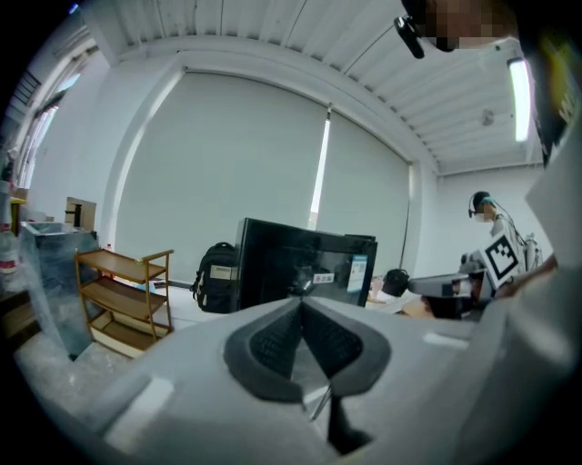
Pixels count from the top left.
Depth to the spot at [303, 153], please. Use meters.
approx. 1.192 m
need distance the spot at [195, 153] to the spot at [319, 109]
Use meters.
approx. 1.344 m
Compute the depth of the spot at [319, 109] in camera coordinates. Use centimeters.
approx. 122.1 cm
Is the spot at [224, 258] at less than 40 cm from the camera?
no
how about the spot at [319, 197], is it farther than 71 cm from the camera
yes
